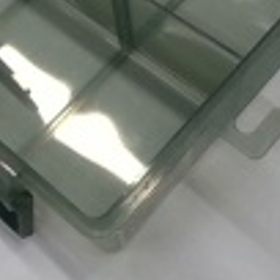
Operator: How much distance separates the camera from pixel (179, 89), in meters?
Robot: Its depth is about 0.211m.
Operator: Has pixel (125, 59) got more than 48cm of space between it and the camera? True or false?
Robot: false
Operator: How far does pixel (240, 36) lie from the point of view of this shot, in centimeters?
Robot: Somewhere near 22.2cm.
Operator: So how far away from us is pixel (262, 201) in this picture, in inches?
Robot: Looks like 7.8in.
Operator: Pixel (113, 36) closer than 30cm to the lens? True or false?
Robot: true
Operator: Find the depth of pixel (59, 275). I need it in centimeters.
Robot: Maybe 19.2cm.
